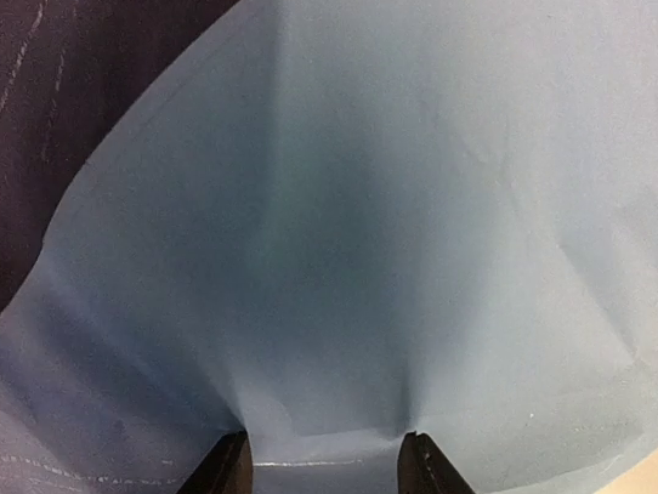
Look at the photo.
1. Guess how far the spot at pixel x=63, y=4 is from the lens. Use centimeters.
7.0 centimeters
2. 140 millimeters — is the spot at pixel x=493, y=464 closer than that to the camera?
yes
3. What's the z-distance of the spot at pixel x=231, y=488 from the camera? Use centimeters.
7.6 centimeters
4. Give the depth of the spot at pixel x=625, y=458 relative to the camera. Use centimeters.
12.5 centimeters
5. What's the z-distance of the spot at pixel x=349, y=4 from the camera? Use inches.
3.2 inches
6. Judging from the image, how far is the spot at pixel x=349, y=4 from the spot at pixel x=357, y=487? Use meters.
0.117 meters
